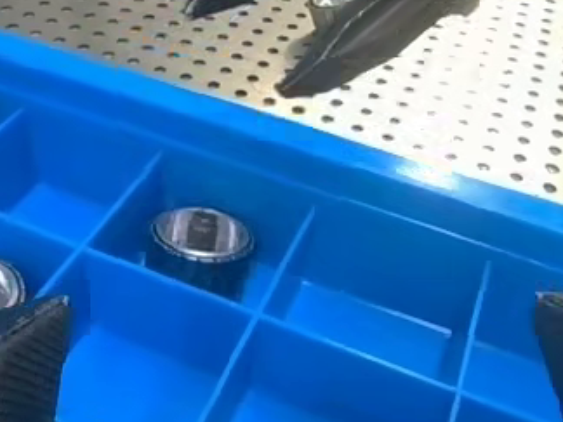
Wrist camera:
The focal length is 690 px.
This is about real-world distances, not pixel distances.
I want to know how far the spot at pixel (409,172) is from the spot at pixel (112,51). Roughly 8.4 inches.
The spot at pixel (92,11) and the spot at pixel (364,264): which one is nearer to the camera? The spot at pixel (364,264).
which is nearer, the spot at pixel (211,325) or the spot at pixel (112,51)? The spot at pixel (211,325).
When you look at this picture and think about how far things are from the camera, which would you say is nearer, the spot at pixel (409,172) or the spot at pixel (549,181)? The spot at pixel (409,172).
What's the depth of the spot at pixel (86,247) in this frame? Roughly 7.9 inches.
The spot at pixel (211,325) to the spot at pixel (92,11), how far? Roughly 10.3 inches.
